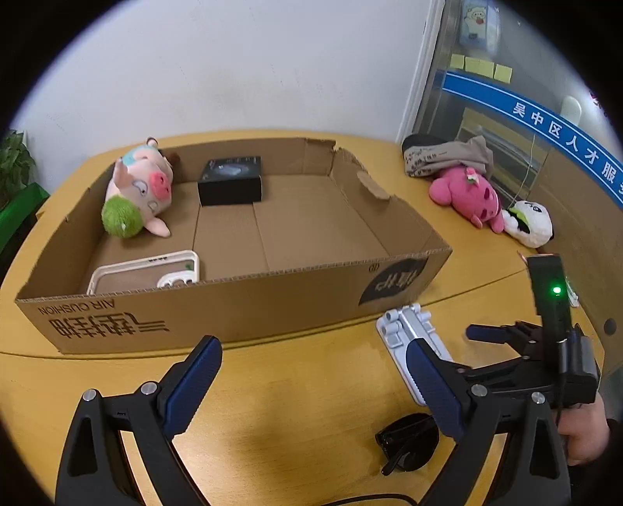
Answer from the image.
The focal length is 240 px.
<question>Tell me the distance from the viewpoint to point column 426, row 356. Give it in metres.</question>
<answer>That's 0.090 metres.</answer>
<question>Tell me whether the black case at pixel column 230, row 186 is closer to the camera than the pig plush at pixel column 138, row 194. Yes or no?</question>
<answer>no</answer>
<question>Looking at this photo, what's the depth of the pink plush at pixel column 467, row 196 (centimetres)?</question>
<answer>About 45.7 centimetres from the camera.</answer>
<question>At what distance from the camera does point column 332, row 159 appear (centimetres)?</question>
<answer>Roughly 46.4 centimetres.</answer>
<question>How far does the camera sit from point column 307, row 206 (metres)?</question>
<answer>0.384 metres, roughly.</answer>
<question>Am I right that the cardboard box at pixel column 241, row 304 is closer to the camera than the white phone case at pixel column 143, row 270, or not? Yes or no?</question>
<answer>yes</answer>
